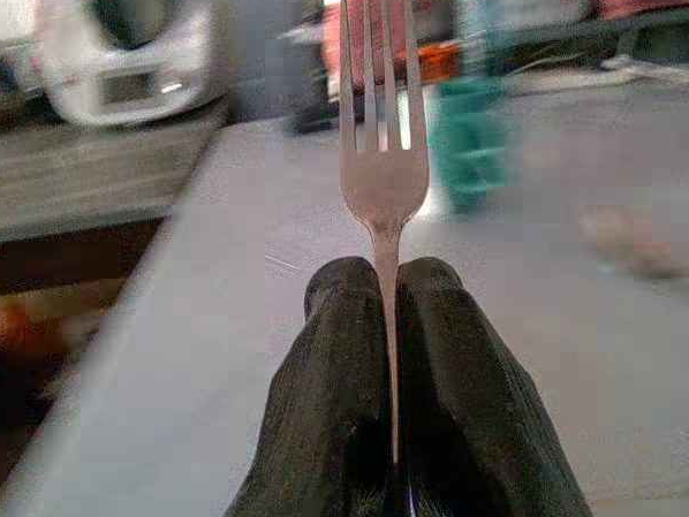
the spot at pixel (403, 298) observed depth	85 mm
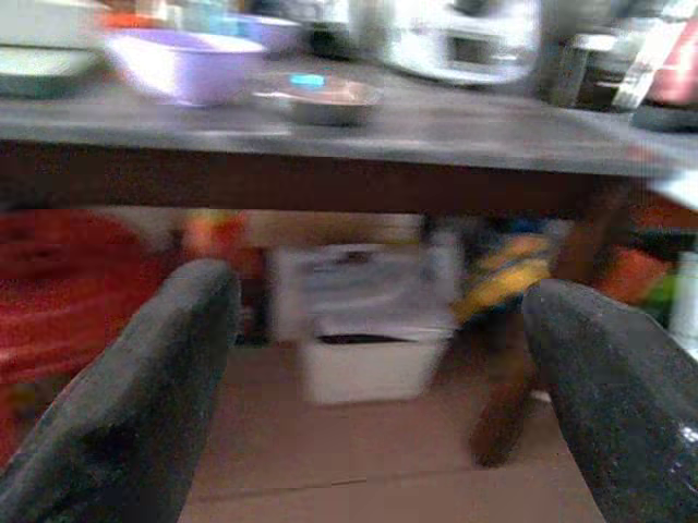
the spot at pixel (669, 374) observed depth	66 mm
